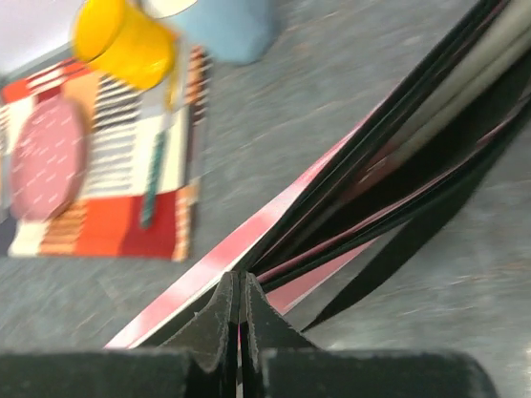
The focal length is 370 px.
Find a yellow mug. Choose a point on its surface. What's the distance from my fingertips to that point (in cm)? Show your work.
Where the fingertips would meet: at (240, 282), depth ≈ 14.9 cm
Yellow mug: at (118, 40), depth ≈ 39.5 cm
Forward = object depth - fingertip depth = 39.5 - 14.9 = 24.6 cm
Right of the fingertips ≈ -13.3 cm
Down from the fingertips ≈ -22.3 cm
Total distance = √(forward² + right² + down²) = √(24.6² + (-13.3)² + (-22.3)²) = 35.8 cm
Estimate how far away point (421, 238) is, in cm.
28.0
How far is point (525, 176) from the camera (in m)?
0.26
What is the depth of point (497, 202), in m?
0.26
